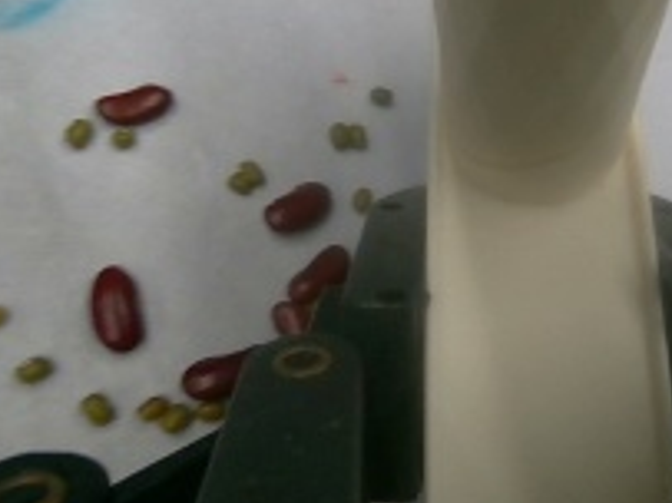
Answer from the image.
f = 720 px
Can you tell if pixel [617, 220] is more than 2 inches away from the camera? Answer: yes
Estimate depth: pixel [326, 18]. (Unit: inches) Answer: Depth: 7.1 inches.
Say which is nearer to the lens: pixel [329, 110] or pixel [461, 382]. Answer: Pixel [461, 382] is closer to the camera.
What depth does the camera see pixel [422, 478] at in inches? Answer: Roughly 3.1 inches.
